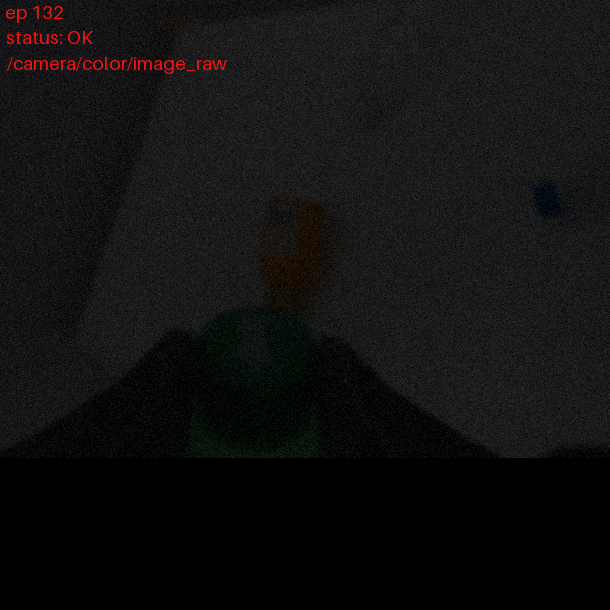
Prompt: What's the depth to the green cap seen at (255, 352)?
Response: 143 mm or so.

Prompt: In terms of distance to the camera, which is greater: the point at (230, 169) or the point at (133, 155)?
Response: The point at (133, 155) is the more distant one.

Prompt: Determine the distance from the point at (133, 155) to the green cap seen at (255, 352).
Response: About 863 mm.

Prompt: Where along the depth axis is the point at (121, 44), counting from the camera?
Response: I'd say 923 mm.

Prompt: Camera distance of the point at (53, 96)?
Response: Somewhere near 830 mm.

